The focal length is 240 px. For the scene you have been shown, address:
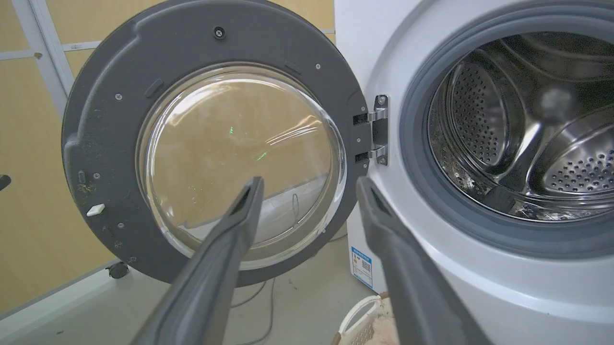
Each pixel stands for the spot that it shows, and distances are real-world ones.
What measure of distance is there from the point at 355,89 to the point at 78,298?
111.8 centimetres

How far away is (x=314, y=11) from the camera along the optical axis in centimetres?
100.8

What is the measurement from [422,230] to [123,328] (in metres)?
0.859

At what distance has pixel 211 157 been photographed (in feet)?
1.096

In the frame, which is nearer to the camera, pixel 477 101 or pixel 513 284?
pixel 513 284

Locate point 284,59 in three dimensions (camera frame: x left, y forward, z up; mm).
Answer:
(31, 342, 165)

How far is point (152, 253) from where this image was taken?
1.171ft

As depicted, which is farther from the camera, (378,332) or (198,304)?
(378,332)

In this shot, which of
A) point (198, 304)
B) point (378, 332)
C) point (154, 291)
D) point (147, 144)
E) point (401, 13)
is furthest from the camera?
point (154, 291)

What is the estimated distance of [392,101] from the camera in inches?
17.15

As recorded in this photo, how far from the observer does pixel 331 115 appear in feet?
1.322

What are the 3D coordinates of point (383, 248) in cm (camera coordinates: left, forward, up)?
(-2.7, 8.0, -2.7)

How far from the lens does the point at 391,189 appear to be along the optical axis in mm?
504

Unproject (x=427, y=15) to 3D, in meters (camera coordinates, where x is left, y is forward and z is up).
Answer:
(-0.184, 0.346, 0.237)

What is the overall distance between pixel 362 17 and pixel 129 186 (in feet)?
1.518

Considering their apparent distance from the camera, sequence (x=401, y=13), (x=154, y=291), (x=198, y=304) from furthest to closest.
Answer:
1. (x=154, y=291)
2. (x=401, y=13)
3. (x=198, y=304)

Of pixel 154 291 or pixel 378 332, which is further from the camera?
pixel 154 291

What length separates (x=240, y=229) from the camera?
8.3cm

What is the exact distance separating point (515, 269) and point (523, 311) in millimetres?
66

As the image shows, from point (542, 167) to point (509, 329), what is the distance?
0.426m

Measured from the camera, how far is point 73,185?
29.3 centimetres

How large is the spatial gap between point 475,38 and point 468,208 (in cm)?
27.9

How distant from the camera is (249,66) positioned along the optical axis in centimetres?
32.8
